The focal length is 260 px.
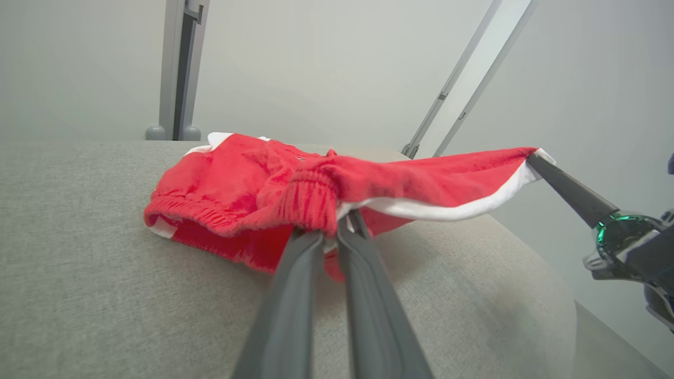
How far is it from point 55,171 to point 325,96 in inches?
25.79

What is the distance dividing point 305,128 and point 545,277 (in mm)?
680

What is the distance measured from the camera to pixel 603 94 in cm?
71.7

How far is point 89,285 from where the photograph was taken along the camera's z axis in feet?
0.506

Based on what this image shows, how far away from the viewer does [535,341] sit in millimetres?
273

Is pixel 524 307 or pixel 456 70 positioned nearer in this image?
pixel 524 307

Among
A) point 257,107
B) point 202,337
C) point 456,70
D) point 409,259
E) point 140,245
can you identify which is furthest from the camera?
point 456,70

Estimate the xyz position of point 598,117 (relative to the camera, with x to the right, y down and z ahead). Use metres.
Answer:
(0.784, -0.196, 0.728)

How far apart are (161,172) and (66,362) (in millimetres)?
183

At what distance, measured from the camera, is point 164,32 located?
0.465m

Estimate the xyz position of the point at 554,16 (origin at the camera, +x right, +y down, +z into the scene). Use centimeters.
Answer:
(70.1, -53.7, 77.9)

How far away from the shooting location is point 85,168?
0.763 feet

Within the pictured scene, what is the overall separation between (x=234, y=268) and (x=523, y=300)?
362 millimetres

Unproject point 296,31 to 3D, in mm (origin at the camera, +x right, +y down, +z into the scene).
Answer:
(-95, -364, 609)

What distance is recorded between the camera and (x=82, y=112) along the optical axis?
17.92 inches

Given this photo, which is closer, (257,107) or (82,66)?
(82,66)

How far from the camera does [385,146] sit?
1133 millimetres

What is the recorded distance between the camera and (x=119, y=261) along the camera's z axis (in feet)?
0.567

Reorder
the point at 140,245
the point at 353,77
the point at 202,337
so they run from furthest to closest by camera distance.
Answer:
1. the point at 353,77
2. the point at 140,245
3. the point at 202,337

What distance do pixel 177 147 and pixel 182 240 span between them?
171 millimetres

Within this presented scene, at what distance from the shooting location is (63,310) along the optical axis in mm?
138

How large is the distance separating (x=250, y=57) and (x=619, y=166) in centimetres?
105.7
